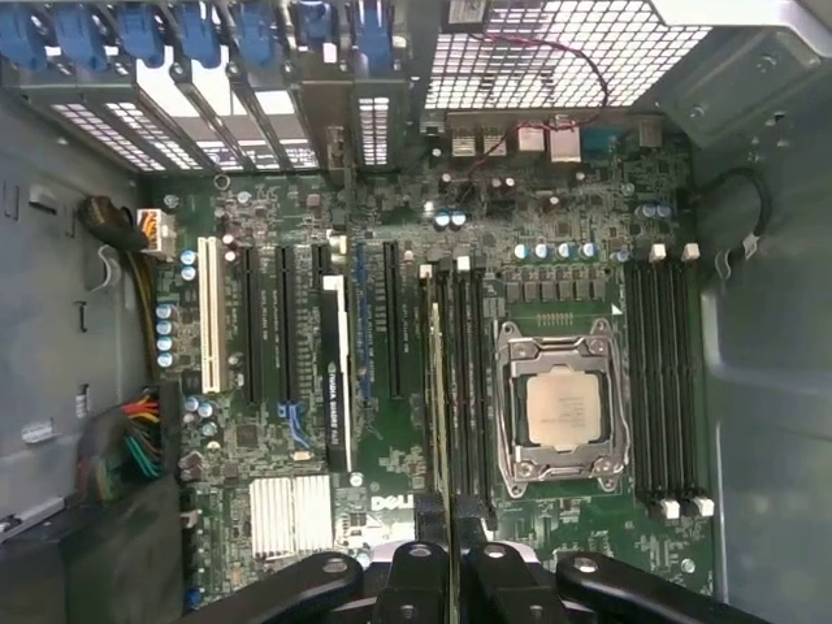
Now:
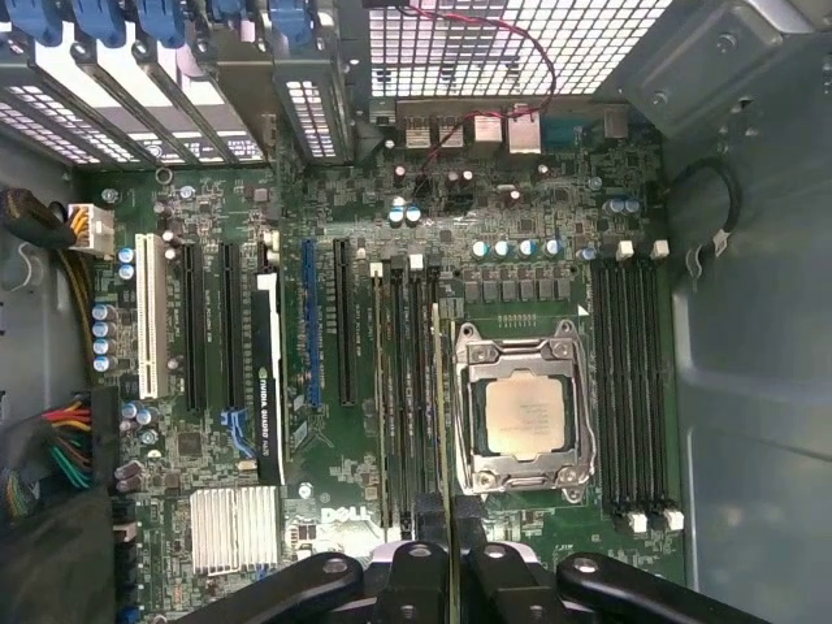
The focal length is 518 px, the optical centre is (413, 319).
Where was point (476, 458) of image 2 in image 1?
[517, 448]
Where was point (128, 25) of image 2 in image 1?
[222, 48]
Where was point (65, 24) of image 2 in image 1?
[166, 47]
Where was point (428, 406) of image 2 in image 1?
[472, 400]
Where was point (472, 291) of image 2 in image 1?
[513, 292]
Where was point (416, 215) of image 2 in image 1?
[462, 219]
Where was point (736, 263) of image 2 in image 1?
[763, 265]
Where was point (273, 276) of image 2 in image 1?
[340, 277]
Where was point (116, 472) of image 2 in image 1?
[180, 462]
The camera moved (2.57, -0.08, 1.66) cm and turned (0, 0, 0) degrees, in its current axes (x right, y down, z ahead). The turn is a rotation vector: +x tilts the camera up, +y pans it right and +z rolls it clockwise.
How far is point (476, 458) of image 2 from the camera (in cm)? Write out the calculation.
Same point in image 1: (517, 448)
Lens distortion: small
With the camera's turn undone = (517, 448) rotated by (0, 0, 0) degrees = (517, 448)
Shift in x = 517 - 476 = 41 px
Pixels from centre = 517 - 413 = 104 px
Depth = (focal length × move right - pixels from centre × move ahead) / shift = (518 × 2.57 - 104 × 1.66) / 41 = (1331.26 - 172.64) / 41 = 1158.62 / 41 = 28.3 cm
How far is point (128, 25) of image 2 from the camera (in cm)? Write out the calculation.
Same point in image 1: (222, 48)
Lens distortion: small
With the camera's turn undone = (222, 48) rotated by (0, 0, 0) degrees = (222, 48)
Shift in x = 222 - 128 = 94 px
Pixels from centre = 222 - 413 = -191 px
Depth = (focal length × move right - pixels from centre × move ahead) / shift = (518 × 2.57 - (-191) × 1.66) / 94 = (1331.26 - (-317.06)) / 94 = 1648.32 / 94 = 17.5 cm
